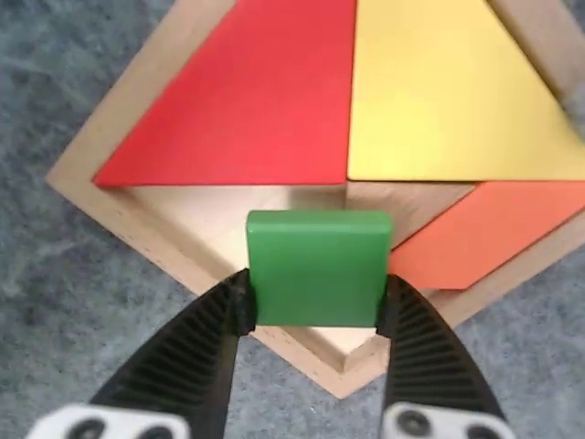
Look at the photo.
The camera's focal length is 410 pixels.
**Question:** To have a horizontal scan of the image reach the green square before the yellow triangle at [439, 91], should it begin at the right or left edge?
**Answer:** left

**Question:** If x-coordinates increased from the right edge toward the left edge, would the green square have a lower x-coordinate than the yellow triangle at [439, 91]?
**Answer:** no

**Question:** Which half of the picture (left or right) would you mask so that the part of the tray at [132, 101] stays visible?
**Answer:** right

